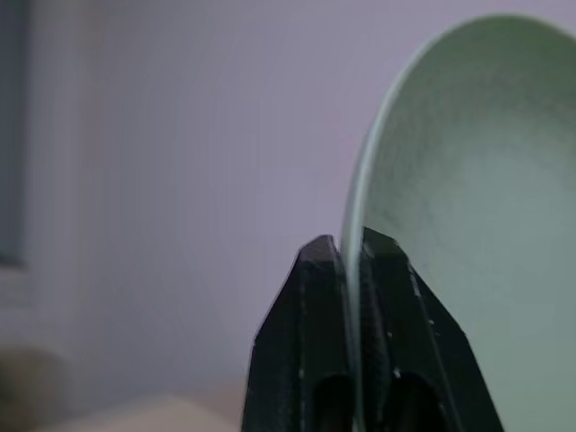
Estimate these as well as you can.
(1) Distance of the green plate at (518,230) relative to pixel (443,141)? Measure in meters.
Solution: 0.044 meters
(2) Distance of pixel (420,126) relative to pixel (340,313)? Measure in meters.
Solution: 0.073 meters
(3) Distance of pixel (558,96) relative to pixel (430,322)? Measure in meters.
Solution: 0.128 meters
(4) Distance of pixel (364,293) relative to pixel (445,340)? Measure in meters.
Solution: 0.015 meters
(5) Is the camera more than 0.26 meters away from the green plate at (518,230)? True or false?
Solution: false
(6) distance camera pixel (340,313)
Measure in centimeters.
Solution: 6.6 centimeters
